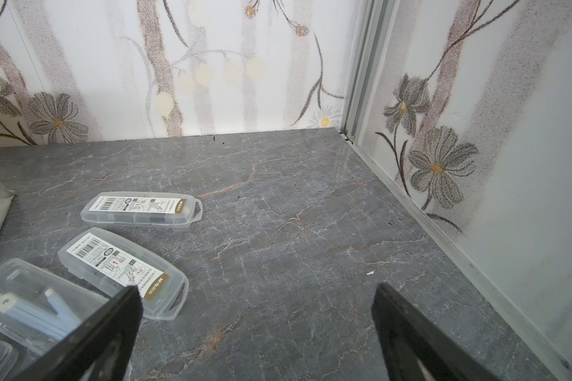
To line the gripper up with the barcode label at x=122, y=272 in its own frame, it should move 12.1 cm left and 8.8 cm down.
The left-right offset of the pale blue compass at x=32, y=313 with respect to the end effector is 18.5 cm left.
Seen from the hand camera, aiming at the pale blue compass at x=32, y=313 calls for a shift down.
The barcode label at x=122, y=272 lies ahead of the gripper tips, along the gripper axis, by 8.9 cm.
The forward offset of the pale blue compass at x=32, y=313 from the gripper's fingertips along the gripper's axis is 6.0 cm.
